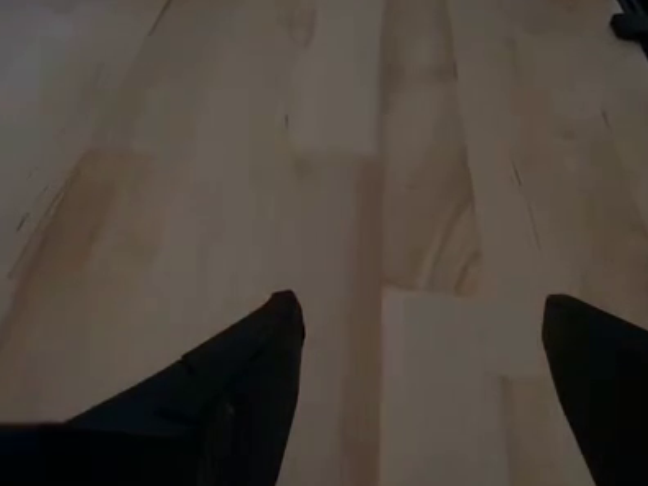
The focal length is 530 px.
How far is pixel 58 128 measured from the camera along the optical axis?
10.30 inches

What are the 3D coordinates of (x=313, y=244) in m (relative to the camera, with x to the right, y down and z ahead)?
(-0.004, 0.001, 0.232)

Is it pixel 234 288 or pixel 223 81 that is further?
pixel 223 81

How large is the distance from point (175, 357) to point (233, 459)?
0.134 metres

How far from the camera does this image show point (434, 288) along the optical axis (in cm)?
22.2

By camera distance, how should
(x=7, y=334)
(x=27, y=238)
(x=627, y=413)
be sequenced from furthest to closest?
(x=27, y=238) → (x=7, y=334) → (x=627, y=413)

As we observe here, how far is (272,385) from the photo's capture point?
8.5cm

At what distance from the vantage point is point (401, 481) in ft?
0.576

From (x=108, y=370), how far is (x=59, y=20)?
22.1 cm

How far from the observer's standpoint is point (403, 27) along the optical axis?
1.134ft

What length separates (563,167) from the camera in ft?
0.907

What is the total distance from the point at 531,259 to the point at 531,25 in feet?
0.711

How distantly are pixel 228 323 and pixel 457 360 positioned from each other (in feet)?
0.292

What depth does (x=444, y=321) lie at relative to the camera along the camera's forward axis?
8.39 inches

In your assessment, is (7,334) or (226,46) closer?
(7,334)

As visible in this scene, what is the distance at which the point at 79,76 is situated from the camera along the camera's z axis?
0.286 m

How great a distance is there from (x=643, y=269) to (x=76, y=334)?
24.5 centimetres

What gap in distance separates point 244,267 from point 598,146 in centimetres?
21.3

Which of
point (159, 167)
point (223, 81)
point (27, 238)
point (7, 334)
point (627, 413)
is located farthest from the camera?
point (223, 81)

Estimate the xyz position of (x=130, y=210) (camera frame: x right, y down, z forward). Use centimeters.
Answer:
(-8.2, -1.4, 23.6)

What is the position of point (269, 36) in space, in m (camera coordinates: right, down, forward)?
(-0.032, -0.125, 0.323)

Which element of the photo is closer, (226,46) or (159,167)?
(159,167)

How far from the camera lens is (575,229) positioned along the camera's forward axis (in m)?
0.249
